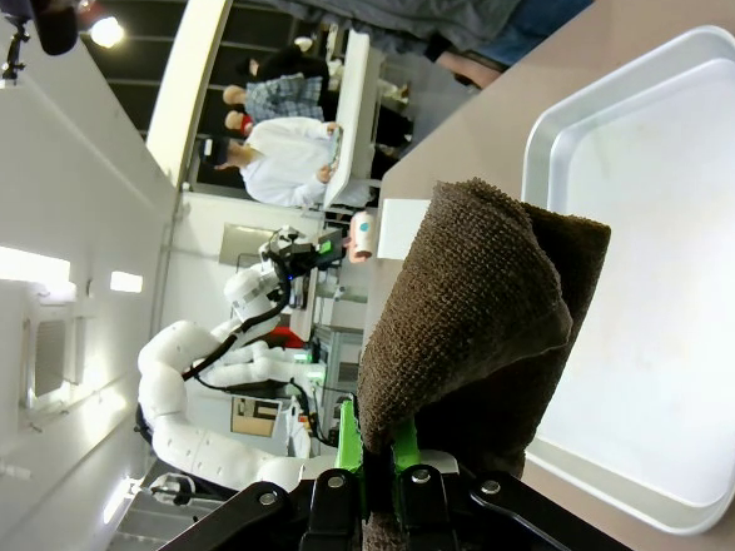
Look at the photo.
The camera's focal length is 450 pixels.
The Euclidean distance from the surface at (112, 461) to the surface at (73, 140) measures 299 cm.
The Euclidean distance from the surface at (247, 426) to the surface at (167, 46) measures 505 cm.
The Euclidean distance from the surface at (135, 173) to the surface at (339, 79) measures 222 cm.
In terms of distance to the camera, between the surface at (247, 426) and the surface at (112, 461) the larger belongs to the surface at (112, 461).
Between the surface at (339, 79) and the surface at (167, 46), the object deeper in the scene is the surface at (167, 46).
In this image, the depth of the surface at (135, 173) is roughly 411 cm.
From where the picture was taken, the surface at (73, 140) is about 268 cm away.
